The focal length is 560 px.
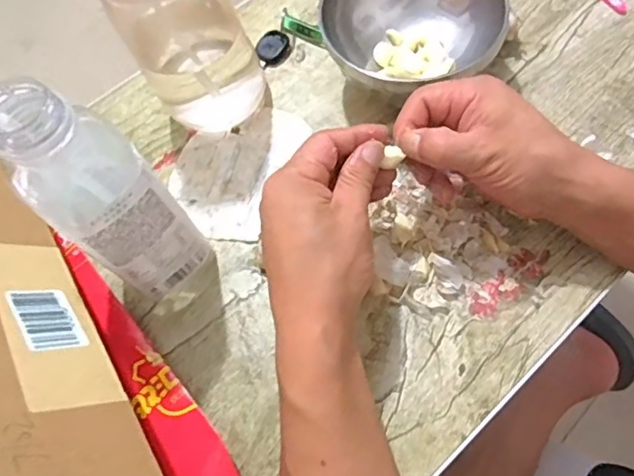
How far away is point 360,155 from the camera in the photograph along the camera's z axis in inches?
13.89

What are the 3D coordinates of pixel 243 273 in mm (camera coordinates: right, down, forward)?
(-53, 27, 433)

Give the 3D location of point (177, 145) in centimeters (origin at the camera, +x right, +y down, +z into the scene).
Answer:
(-11.4, -7.7, 49.8)

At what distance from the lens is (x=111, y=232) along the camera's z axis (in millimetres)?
340

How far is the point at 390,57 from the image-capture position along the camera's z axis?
478 mm

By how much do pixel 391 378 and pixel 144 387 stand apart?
0.163 m

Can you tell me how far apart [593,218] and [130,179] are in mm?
283

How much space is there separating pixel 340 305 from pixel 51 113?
0.569 feet

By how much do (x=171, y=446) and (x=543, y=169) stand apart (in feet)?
0.943

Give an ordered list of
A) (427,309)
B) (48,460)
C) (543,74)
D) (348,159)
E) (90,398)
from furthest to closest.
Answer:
(543,74) > (427,309) > (348,159) > (90,398) > (48,460)

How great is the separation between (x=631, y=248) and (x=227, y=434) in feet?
0.975

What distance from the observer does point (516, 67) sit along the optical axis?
479 mm

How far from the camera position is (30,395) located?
0.298m

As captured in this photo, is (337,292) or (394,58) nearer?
(337,292)

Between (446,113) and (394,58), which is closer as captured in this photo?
(446,113)

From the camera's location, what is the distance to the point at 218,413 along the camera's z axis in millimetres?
389

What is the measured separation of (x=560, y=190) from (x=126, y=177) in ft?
0.843

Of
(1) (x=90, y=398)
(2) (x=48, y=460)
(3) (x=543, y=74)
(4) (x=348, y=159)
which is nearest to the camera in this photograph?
(2) (x=48, y=460)

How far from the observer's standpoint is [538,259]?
0.395 meters

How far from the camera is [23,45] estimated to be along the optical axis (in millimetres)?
1702

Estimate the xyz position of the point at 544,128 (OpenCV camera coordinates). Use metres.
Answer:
(0.144, -0.070, 0.338)

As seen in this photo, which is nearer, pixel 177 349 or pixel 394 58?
pixel 177 349

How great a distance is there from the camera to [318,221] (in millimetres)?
319
